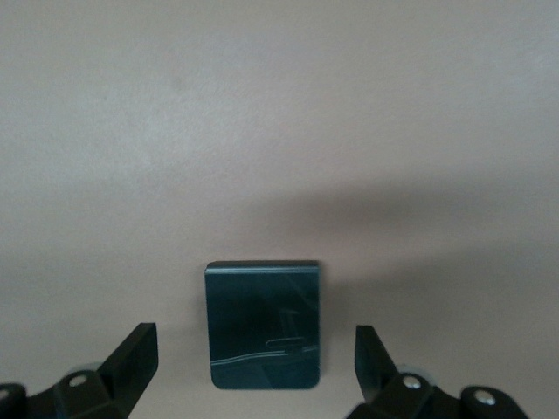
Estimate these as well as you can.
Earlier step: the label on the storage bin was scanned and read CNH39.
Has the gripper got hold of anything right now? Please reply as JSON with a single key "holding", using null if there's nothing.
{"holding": null}
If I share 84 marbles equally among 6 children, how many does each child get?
Each child gets 14 marbles.
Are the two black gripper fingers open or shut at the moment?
The gripper fingers are open, with a wide gap between them.
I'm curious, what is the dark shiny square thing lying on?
a plain greyish-beige surface
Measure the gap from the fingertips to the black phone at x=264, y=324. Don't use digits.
five centimetres
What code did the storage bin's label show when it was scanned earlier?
The storage bin's label read CNH39.
